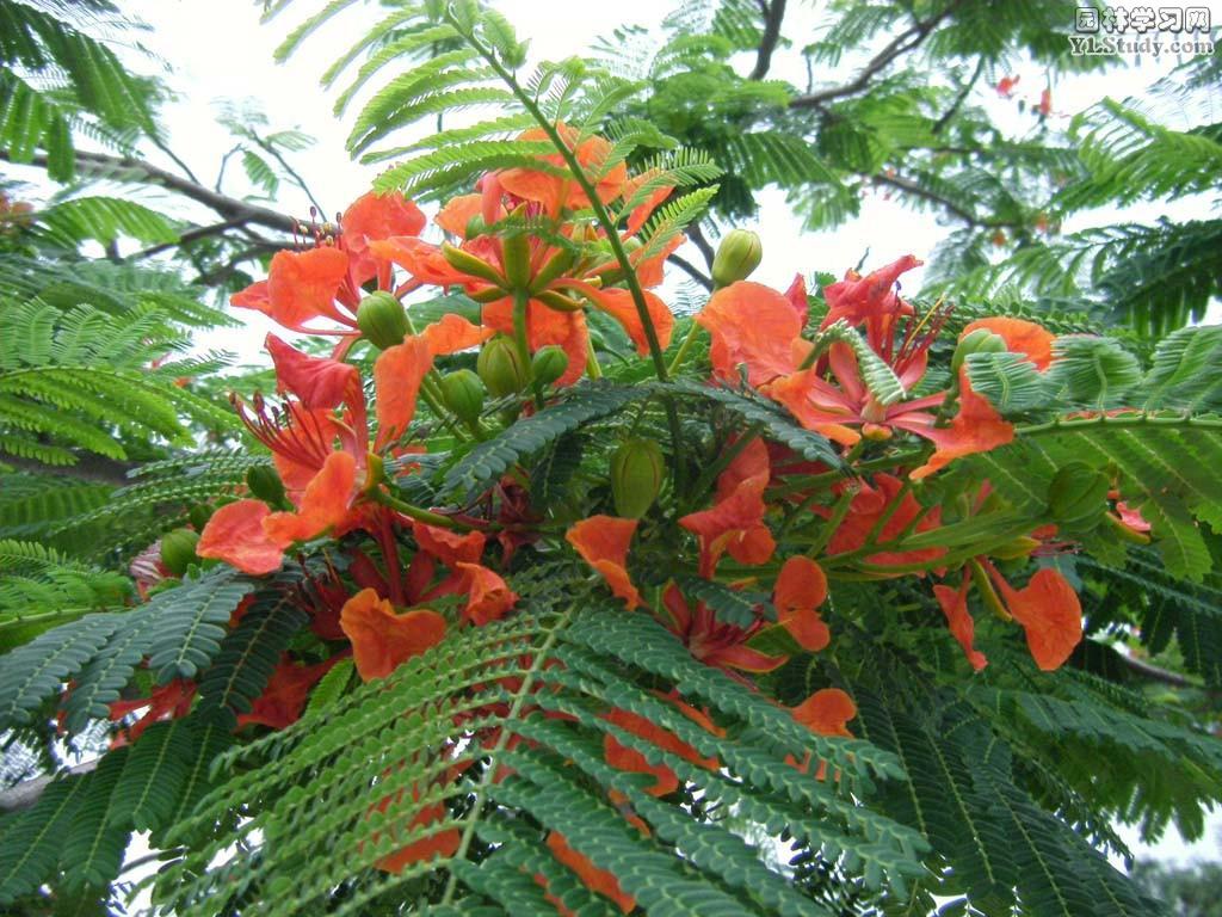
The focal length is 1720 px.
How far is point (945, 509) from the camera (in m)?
0.621
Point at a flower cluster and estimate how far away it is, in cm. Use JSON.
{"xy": [699, 536], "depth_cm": 60.2}
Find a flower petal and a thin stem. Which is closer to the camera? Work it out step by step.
Flower petal: pixel (400, 386), depth ~ 61.1 cm
Thin stem: pixel (498, 754), depth ~ 50.2 cm
Depths: 50.2 < 61.1
Closer to the camera: thin stem
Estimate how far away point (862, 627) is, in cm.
67.4
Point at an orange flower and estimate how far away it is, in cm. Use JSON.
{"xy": [333, 269], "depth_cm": 66.5}
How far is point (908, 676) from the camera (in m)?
0.654
